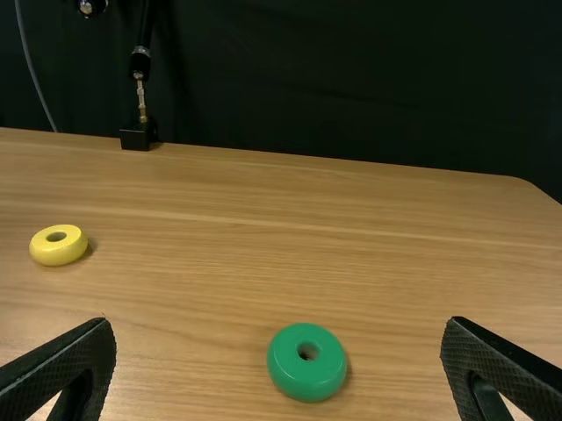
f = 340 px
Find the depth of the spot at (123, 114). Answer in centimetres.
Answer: 67.7
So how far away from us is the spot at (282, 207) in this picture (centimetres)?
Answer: 45.4
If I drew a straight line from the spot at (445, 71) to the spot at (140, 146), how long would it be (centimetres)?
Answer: 55.0
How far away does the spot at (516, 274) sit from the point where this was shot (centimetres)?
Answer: 37.8
